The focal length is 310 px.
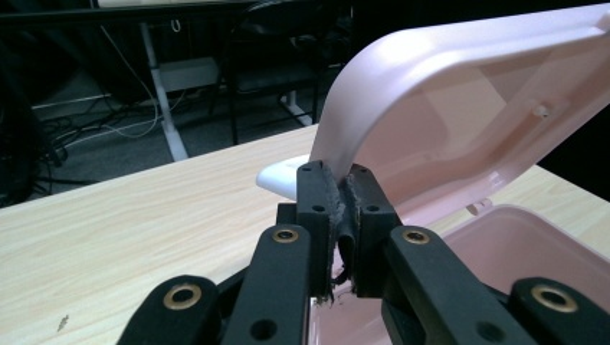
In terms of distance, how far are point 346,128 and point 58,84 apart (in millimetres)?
2151

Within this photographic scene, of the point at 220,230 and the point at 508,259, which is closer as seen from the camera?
the point at 508,259

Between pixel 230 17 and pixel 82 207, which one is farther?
pixel 230 17

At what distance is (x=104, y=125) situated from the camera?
1.758m

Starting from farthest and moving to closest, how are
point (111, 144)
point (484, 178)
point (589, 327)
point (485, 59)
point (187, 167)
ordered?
1. point (111, 144)
2. point (187, 167)
3. point (484, 178)
4. point (485, 59)
5. point (589, 327)

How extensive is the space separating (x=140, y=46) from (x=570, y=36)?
1.794 metres

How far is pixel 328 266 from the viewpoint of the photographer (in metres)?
0.081

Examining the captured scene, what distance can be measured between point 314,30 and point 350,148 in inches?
53.11

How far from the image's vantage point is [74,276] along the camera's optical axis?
0.340 metres

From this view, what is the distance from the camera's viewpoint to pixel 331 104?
11.0 cm

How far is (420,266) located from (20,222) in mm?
516

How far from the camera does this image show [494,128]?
227 mm

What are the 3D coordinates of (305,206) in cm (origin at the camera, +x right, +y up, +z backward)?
(0.0, -0.9, -8.3)

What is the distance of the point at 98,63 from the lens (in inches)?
64.42

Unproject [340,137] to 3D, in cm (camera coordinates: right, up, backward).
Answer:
(1.2, 1.2, -10.4)

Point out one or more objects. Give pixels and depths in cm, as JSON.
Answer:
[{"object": "lid", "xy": [461, 92], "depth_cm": 17.9}]

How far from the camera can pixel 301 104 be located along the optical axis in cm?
200.8

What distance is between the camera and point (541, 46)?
115mm
